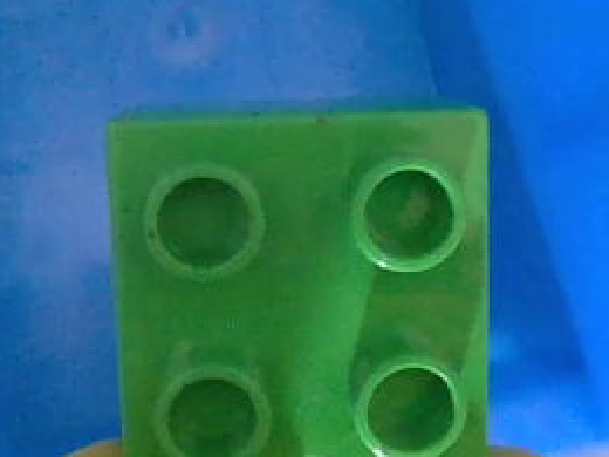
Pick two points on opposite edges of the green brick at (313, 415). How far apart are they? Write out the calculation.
Physical size ≈ 2.9 cm
Edge pixels: (125, 415), (486, 415)
Size in pixels = 486 - 125 = 361 px
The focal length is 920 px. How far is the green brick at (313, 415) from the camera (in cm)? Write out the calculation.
Distance from the camera = focal length * physical size / size in pixels = 920 * 2.9 / 361 = 7.4 cm
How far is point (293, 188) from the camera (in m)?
0.074
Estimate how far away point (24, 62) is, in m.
0.231
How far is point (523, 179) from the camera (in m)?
0.200
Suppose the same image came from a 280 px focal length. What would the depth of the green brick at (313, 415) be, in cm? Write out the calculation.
Distance from the camera = focal length * physical size / size in pixels = 280 * 2.9 / 361 = 2.2 cm
